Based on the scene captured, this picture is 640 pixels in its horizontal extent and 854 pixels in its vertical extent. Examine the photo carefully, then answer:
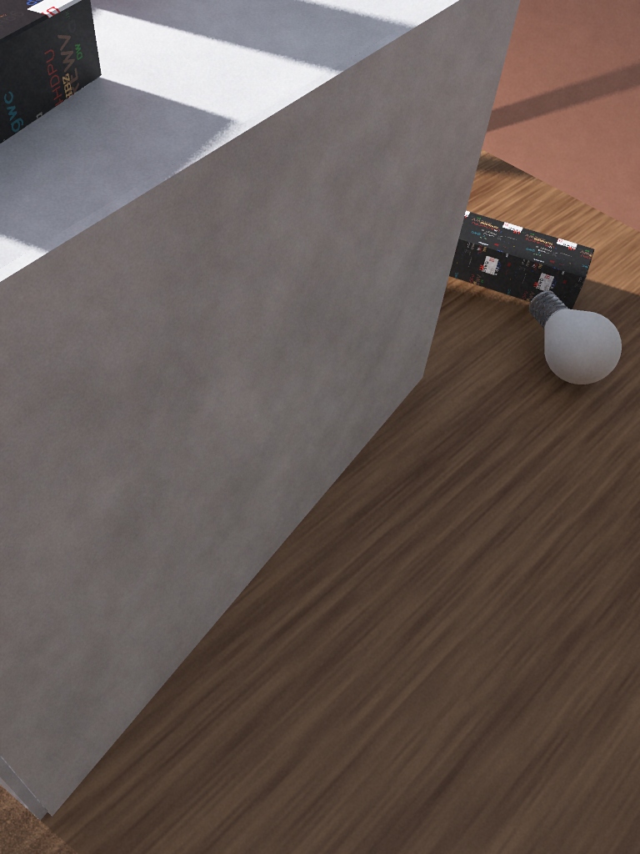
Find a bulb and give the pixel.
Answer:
(576, 340)

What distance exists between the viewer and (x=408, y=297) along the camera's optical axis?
1.532 feet

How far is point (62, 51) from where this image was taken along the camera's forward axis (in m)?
0.231

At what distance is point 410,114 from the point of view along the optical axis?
1.107ft

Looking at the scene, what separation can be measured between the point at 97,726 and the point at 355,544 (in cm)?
19.8

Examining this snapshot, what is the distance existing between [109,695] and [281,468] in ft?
0.484

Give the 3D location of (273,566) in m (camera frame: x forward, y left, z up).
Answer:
(0.479, 0.030, -0.091)

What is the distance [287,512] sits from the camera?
0.468 meters

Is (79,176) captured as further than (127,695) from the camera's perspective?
No

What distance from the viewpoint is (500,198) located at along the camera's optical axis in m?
0.784

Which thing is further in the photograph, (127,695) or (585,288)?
(585,288)

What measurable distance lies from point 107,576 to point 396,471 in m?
0.277

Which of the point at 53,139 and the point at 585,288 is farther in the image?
the point at 585,288

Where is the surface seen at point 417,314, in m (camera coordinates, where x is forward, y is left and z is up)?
(0.503, -0.067, 0.077)

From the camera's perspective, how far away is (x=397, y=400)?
56.9 cm

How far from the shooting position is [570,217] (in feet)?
2.529

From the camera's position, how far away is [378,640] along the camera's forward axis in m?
0.451

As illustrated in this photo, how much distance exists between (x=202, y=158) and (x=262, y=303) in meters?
0.085
